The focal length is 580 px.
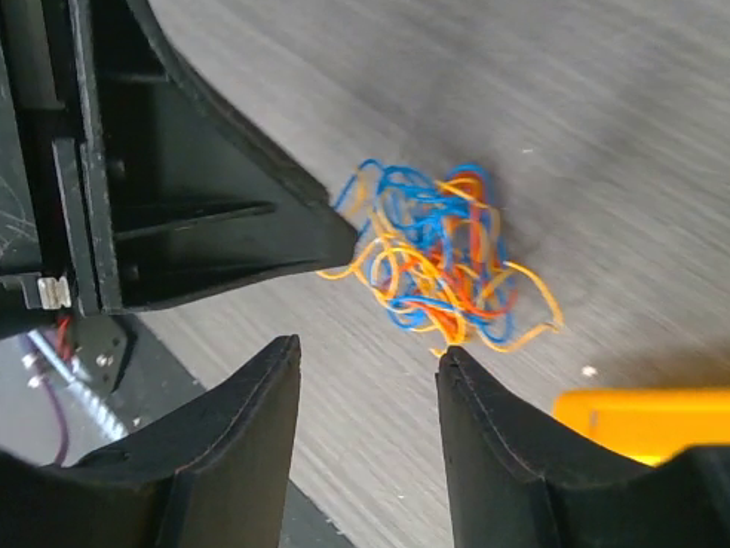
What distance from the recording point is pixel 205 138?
0.160m

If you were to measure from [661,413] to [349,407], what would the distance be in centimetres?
17.3

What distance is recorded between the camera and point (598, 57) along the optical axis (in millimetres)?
214

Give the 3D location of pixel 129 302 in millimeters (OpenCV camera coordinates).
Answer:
(-65, 8, 161)

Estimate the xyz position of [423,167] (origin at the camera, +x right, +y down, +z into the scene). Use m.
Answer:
(0.027, -0.049, 0.265)

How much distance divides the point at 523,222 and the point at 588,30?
77 millimetres

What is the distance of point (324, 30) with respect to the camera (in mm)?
279

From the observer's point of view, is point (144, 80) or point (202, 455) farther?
point (144, 80)

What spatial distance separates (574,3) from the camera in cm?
21.4

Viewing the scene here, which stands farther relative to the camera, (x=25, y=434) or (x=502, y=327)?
(x=25, y=434)

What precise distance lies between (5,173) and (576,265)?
19.8cm

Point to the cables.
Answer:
(442,254)

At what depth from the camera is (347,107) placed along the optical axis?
28.1 cm

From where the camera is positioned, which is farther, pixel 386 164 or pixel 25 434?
pixel 25 434

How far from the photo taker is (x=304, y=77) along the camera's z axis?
0.291 meters

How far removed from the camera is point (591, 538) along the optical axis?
0.051 metres

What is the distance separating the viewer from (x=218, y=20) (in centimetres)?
31.5

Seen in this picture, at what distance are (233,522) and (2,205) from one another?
101 mm
